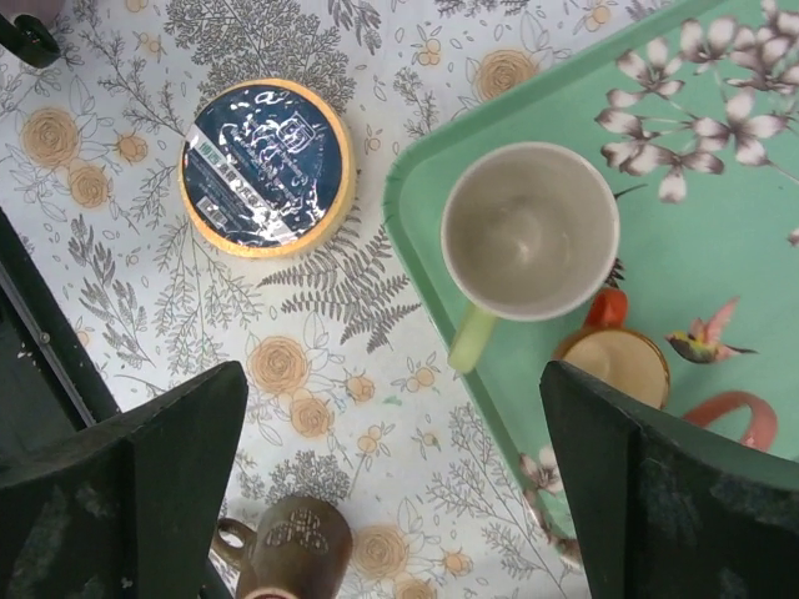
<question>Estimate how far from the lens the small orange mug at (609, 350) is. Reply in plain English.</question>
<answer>Maybe 29.7 centimeters.</answer>
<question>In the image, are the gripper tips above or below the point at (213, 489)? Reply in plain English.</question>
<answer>The gripper tips appear above the point at (213, 489) in the image.</answer>
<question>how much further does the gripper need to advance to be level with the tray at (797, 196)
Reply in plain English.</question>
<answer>About 18.8 centimeters, forward only.</answer>
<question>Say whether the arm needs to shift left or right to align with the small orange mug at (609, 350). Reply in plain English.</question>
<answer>The answer is right.</answer>
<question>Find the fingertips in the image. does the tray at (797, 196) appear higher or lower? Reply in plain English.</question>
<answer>The tray at (797, 196) is higher in the image.</answer>
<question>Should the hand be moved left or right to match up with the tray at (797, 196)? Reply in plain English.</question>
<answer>Looks like right.</answer>
